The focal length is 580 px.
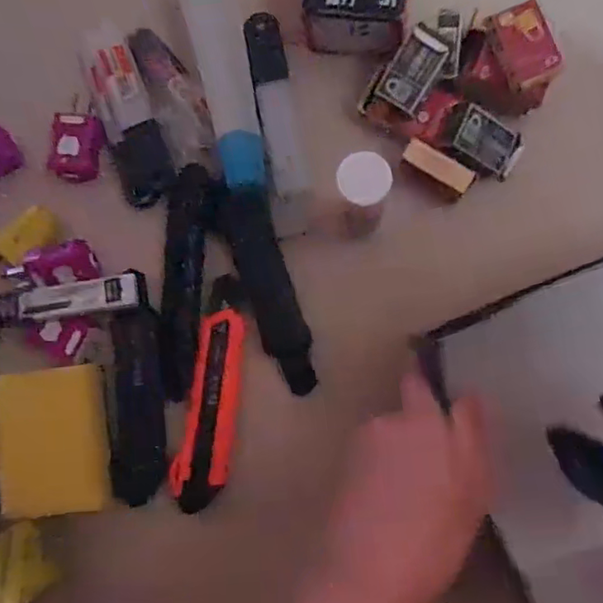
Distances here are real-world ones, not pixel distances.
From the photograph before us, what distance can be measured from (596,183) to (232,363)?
0.980 ft

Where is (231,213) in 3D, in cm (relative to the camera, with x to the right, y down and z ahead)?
(-5.0, -6.3, 41.7)

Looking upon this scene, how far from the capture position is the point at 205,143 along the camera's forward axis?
41.0 cm

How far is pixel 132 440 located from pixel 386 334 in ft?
0.638

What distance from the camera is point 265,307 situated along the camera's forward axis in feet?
1.389

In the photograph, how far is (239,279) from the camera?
423 mm

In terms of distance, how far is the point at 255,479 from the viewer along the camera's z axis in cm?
41.2

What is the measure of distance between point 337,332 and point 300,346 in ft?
0.094

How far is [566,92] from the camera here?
16.83 inches

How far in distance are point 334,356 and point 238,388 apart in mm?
74

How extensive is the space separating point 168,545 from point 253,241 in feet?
0.714

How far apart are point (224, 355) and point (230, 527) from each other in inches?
4.68

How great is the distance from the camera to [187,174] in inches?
16.55

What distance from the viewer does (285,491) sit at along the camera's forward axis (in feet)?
1.348

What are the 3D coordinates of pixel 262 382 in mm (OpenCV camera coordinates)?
(-28, 58, 423)

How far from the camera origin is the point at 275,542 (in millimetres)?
404

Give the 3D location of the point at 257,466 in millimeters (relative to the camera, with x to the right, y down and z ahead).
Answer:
(-31, 117, 414)

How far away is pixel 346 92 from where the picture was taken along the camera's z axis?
41.3cm
